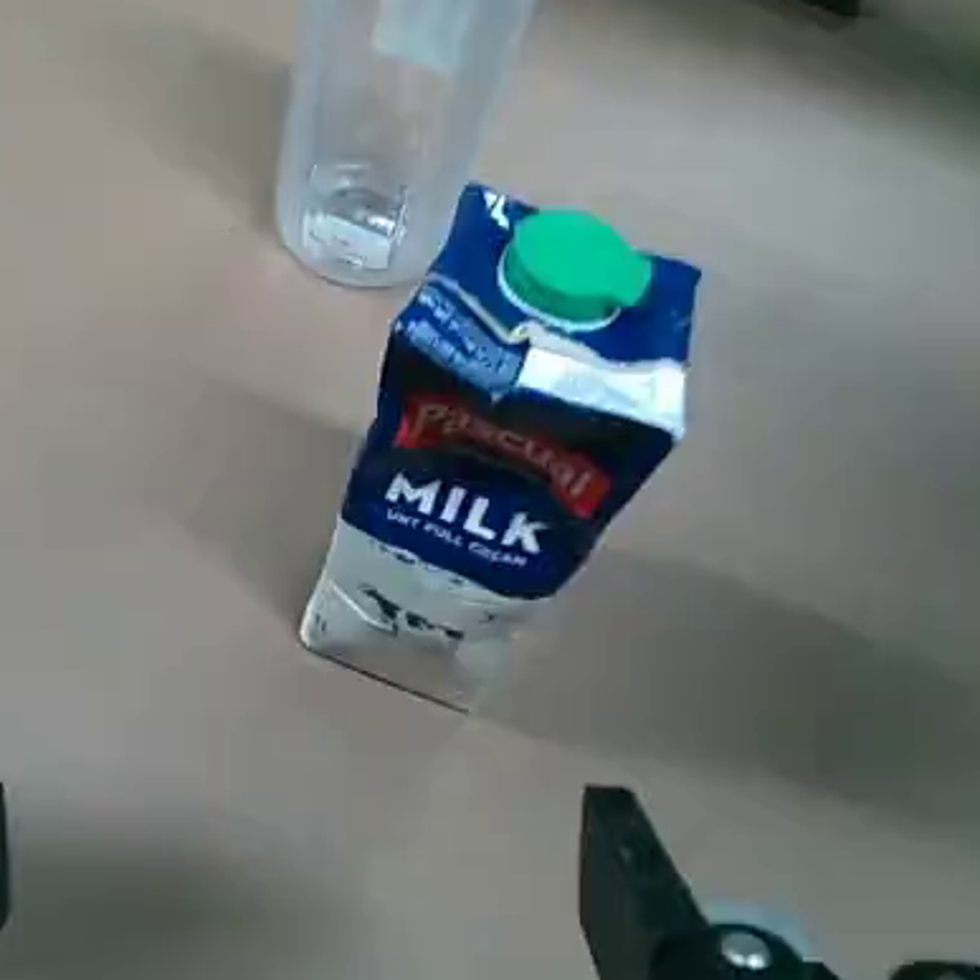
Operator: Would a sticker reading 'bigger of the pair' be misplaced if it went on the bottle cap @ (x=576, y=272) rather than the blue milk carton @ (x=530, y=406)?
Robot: Yes.
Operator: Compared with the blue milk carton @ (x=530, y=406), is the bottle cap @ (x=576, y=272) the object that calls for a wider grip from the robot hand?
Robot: No.
